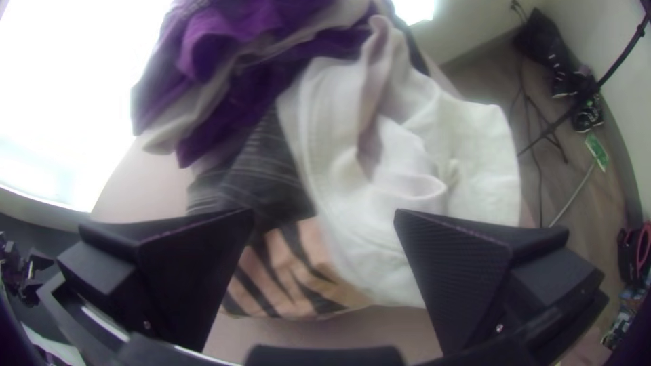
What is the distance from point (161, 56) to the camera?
6.03 inches

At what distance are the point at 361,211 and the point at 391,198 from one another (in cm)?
1.6

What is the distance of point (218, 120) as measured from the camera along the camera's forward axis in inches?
8.74

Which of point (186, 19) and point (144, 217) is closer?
point (186, 19)

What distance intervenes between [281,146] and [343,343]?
0.209 m

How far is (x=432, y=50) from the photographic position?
990mm

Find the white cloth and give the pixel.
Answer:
[380, 176]

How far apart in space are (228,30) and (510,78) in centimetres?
151.4

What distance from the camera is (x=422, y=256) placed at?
81mm

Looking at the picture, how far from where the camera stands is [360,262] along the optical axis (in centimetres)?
10.5

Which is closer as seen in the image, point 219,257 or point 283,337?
point 219,257

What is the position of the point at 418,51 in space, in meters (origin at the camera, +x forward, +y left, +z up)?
(0.205, -0.093, 0.104)

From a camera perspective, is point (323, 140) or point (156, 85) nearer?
point (323, 140)

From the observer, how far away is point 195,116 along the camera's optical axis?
187mm

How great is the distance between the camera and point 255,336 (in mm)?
213

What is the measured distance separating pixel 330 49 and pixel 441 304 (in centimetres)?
19.5

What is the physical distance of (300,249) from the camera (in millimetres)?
115

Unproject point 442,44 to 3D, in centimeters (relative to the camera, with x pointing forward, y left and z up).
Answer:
(96.0, -57.7, 55.1)
